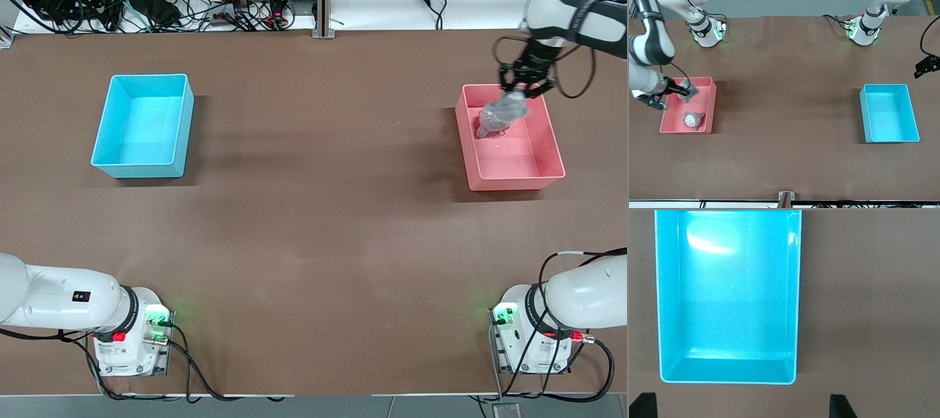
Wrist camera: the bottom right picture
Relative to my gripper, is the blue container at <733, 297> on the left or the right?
Left
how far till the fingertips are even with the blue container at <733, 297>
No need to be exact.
44 centimeters
